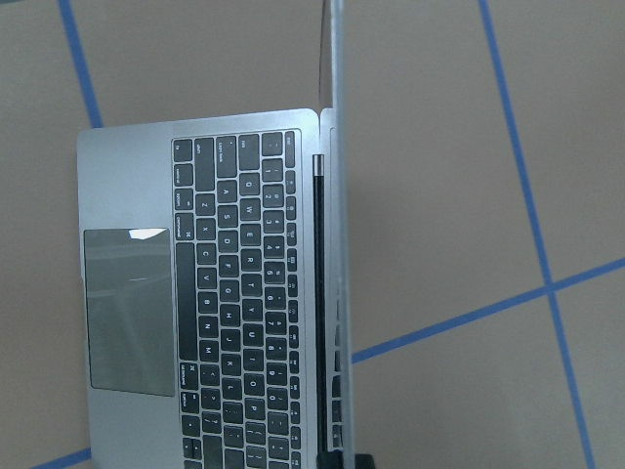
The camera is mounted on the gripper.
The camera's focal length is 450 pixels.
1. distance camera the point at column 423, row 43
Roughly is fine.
The estimated depth of the point at column 423, row 43 from the camera is 45 cm.
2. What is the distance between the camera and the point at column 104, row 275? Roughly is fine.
The point at column 104, row 275 is at a depth of 35 cm.
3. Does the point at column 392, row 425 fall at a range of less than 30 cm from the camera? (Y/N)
N.
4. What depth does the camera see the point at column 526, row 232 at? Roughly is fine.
The point at column 526, row 232 lies at roughly 48 cm from the camera.
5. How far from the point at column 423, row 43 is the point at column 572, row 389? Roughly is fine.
From the point at column 572, row 389 to the point at column 423, row 43 it is 40 cm.
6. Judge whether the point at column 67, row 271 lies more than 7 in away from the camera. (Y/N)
Y.
